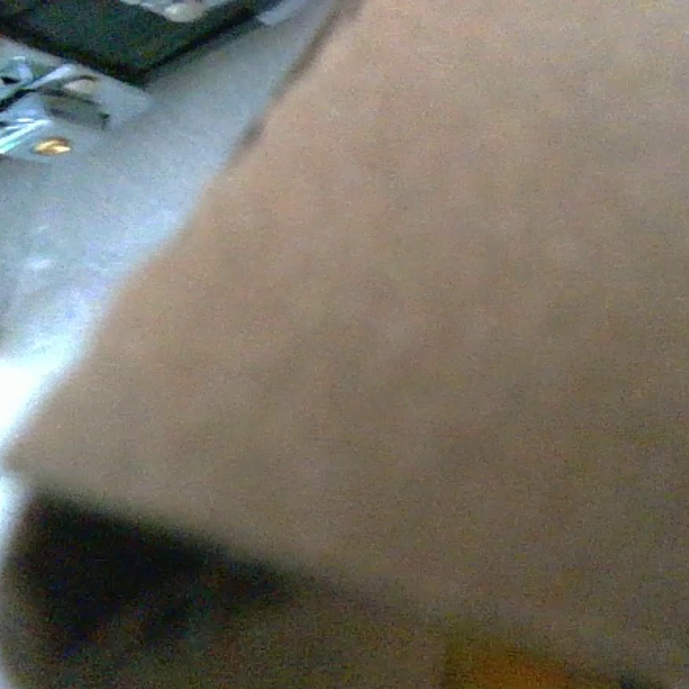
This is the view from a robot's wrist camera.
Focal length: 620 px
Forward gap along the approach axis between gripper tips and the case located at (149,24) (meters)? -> 0.038
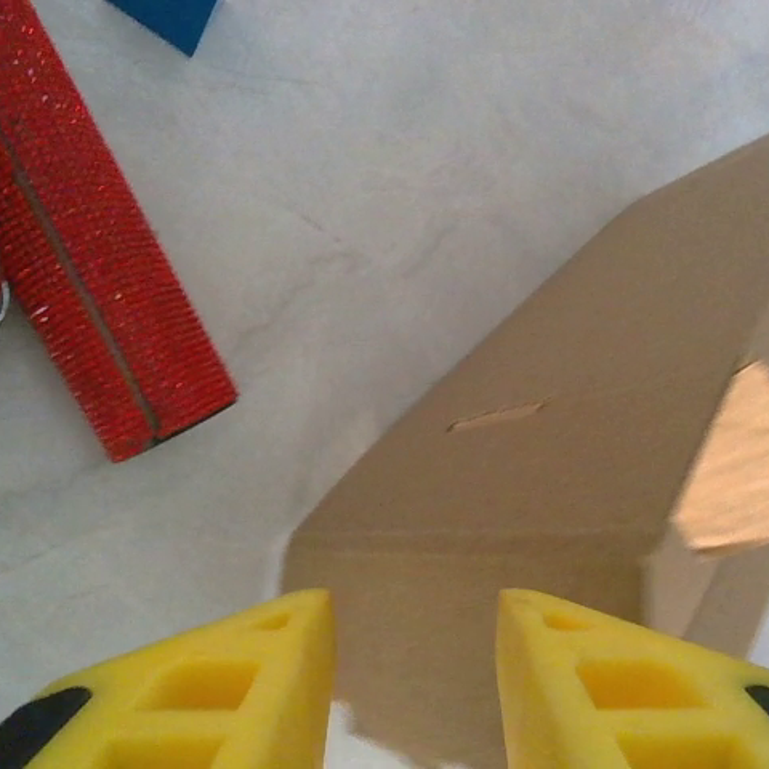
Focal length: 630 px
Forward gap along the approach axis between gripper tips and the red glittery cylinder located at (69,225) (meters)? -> 0.086
